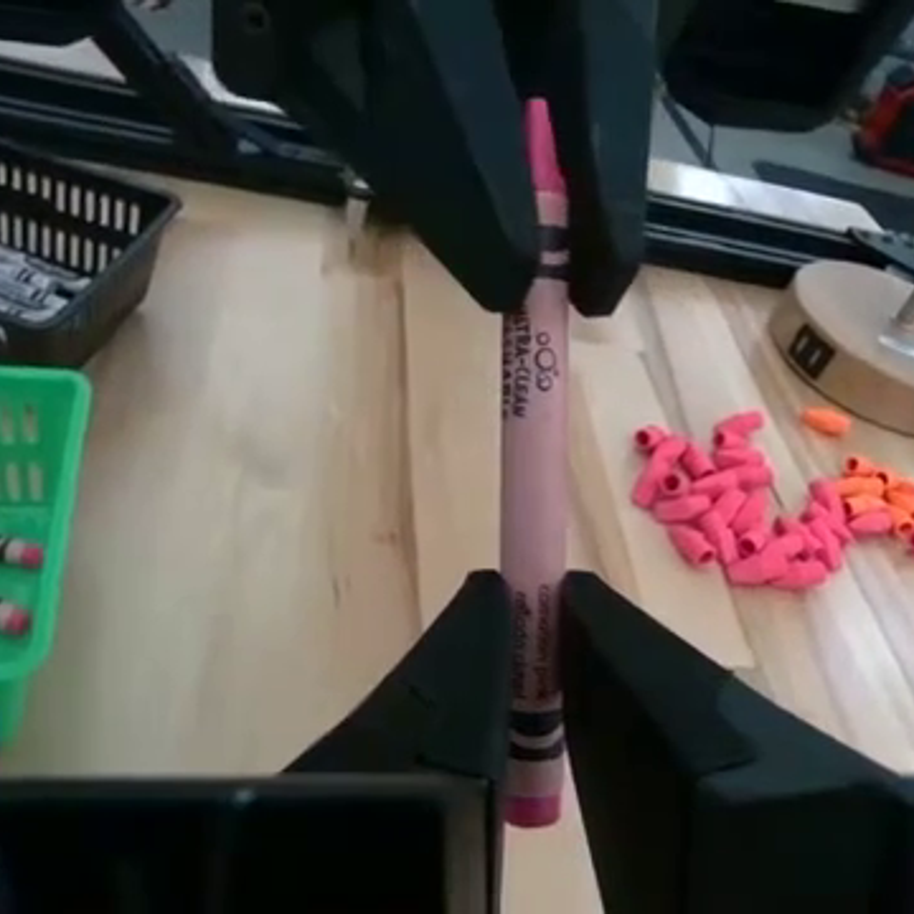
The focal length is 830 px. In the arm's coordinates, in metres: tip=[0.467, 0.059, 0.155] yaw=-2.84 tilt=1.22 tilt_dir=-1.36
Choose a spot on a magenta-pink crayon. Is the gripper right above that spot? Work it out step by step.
Magenta-pink crayon: pixel (524, 407)
Going straight down, the gripper lands at: (545, 601)
Offset right in the image ≈ -0.008 m
Offset up in the image ≈ 0.014 m
Image right, in the arm's axes = (cos(yaw), sin(yaw)) = (cos(-2.84), sin(-2.84)) = (-0.955, -0.297)
Image up, in the arm's axes = (-sin(yaw), cos(yaw)) = (0.297, -0.955)
Move = offset right × image right + offset up × image up = -0.008 × (-0.955, -0.297) + 0.014 × (0.297, -0.955) = (0.012, -0.011) m
Target = tip + move = (0.467, 0.059) + (0.012, -0.011) = (0.479, 0.048) m
Length of the move = √(0.012² + (-0.011)²) = 0.016 m
Lined up (within 0.02 m)? 0.016 < 0.02, so yes
